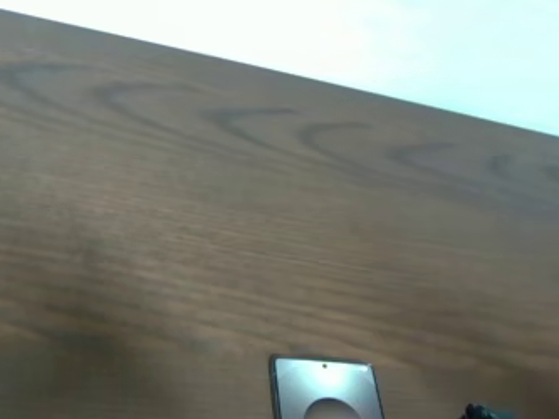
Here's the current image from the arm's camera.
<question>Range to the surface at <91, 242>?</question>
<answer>Approximately 38.0 cm.</answer>
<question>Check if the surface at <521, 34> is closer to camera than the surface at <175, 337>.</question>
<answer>No.</answer>
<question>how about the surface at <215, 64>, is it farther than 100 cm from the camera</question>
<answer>No.</answer>
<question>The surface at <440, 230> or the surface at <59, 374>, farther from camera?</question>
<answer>The surface at <440, 230>.</answer>
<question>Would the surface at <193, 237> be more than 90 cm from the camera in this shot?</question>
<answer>No.</answer>
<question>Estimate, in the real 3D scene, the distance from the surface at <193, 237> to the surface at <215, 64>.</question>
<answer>Approximately 23.7 cm.</answer>
